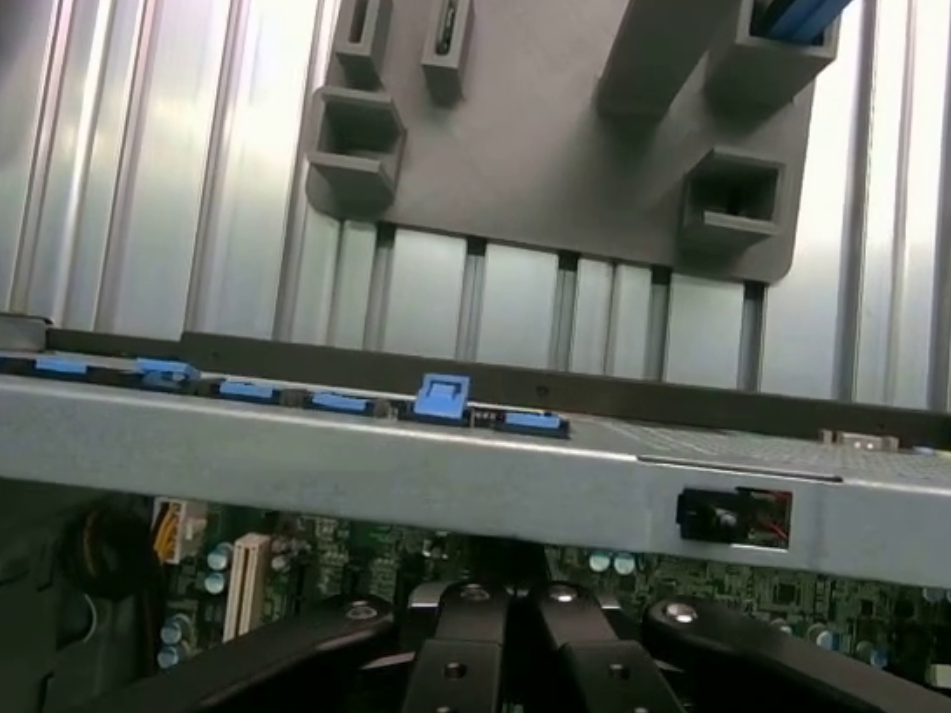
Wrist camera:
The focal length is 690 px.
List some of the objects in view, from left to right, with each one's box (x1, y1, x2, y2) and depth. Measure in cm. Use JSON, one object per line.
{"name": "blue plastic part", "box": [35, 357, 87, 375], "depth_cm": 14.6}
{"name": "blue plastic part", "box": [134, 357, 201, 380], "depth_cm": 14.7}
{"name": "blue plastic part", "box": [218, 380, 276, 399], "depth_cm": 14.7}
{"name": "blue plastic part", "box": [305, 392, 370, 415], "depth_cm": 14.4}
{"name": "blue plastic part", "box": [412, 373, 469, 422], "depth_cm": 15.5}
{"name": "blue plastic part", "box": [503, 411, 564, 432], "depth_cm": 14.2}

